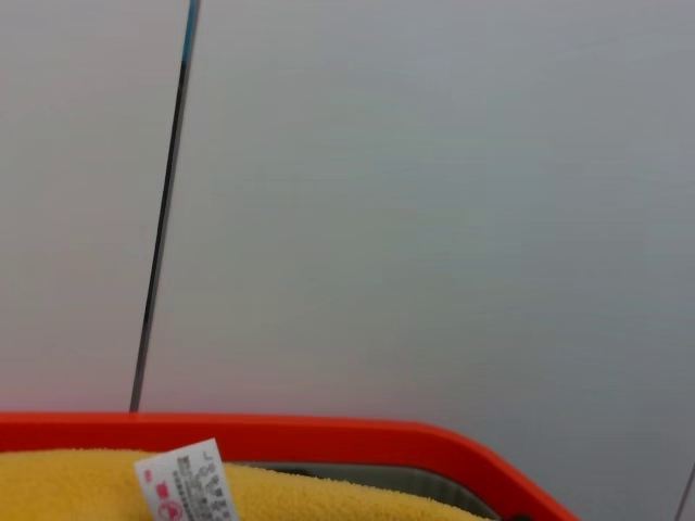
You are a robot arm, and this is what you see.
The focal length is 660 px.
Operator: Can you tell how far the spot at <197, 437> is from the camera (centimeters)? Leave out the unit.
Robot: 33.5
Operator: Let me know the depth of the spot at <333, 358>. I need it in centimeters. Leave out the unit.
Robot: 36.0
Operator: Would you say the spot at <50, 369> lies more than 40 centimetres from where the camera is? True or false?
Robot: False
Operator: I'm wondering how far the spot at <197, 437> is from the spot at <209, 391>. I need it in centimeters. Leave out the unit.
Robot: 2.4
Operator: what is distance of the spot at <209, 391> to the camera
I need it in centimeters. Leave out the unit.
Robot: 34.2
